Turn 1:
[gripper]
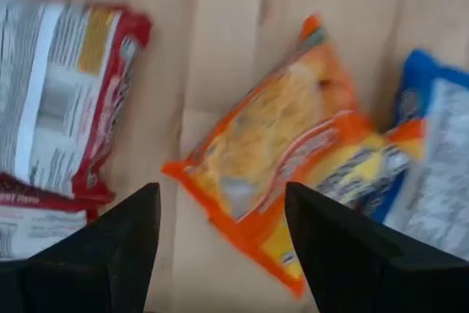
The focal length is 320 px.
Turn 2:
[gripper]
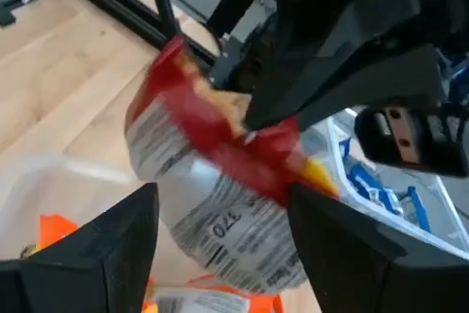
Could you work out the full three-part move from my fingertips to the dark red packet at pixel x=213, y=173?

Along the gripper's own axes, the dark red packet at pixel x=213, y=173 is offset from the fingertips by 0.4 centimeters left, 0.2 centimeters up and 1.1 centimeters forward.

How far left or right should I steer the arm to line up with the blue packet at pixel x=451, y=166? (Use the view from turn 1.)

The lateral shift required before the jaws line up with the blue packet at pixel x=451, y=166 is 13.9 centimeters right.

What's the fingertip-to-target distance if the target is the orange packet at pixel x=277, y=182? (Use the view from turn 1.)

The Euclidean distance from the gripper fingertips to the orange packet at pixel x=277, y=182 is 9.1 centimeters.

